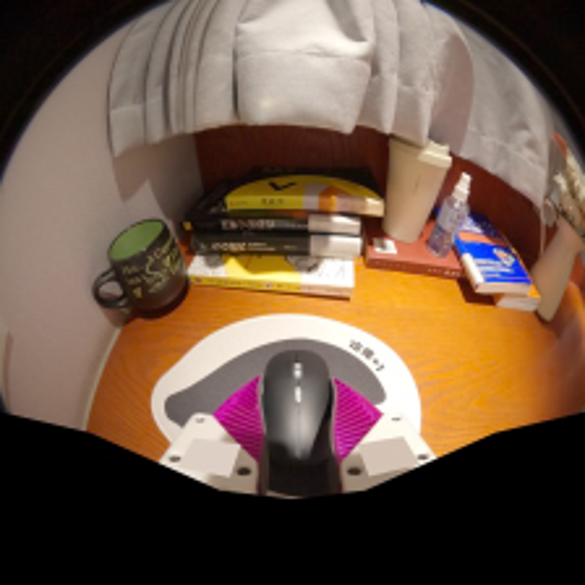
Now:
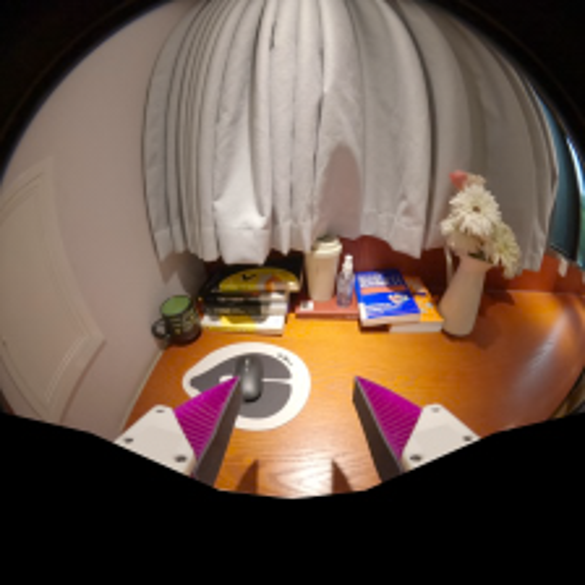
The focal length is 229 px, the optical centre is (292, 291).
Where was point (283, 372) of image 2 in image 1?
[369, 387]
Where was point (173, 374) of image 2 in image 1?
[136, 383]
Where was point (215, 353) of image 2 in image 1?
[216, 338]
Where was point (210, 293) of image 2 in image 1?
[207, 216]
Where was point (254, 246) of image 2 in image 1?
[337, 88]
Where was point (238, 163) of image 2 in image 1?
out of view
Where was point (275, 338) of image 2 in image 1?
[339, 305]
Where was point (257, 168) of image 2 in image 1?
out of view
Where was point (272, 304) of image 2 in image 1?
[333, 236]
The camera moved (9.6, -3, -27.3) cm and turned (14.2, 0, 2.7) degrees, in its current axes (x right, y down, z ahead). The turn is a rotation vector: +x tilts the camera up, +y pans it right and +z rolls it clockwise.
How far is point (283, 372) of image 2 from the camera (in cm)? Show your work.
In image 1: (369, 387)
Lens distortion: too large to triangulate
Estimated depth ≈ 44.3 cm
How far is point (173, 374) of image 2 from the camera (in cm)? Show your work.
In image 1: (136, 383)
Lens distortion: too large to triangulate
Estimated depth ≈ 43.8 cm
